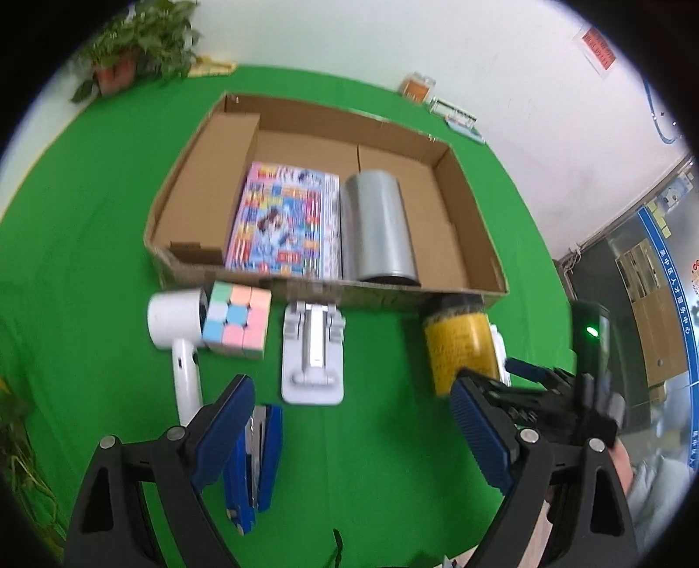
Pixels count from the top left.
Input: Length of the straight line joining the grey folding stand near (x=312, y=354) and the silver cylinder near (x=377, y=227), in m?
Output: 0.149
Input: Length of the straight line joining the white hair dryer near (x=179, y=332) and the surface at (x=508, y=308), in m?
Output: 0.484
Input: Length of the straight line joining the blue stapler near (x=256, y=459) and the open cardboard box near (x=192, y=192), in m?
Output: 0.280
Input: Length of the straight line joining the pastel puzzle cube near (x=238, y=321) and the colourful magazine near (x=286, y=218), in m?
Output: 0.138
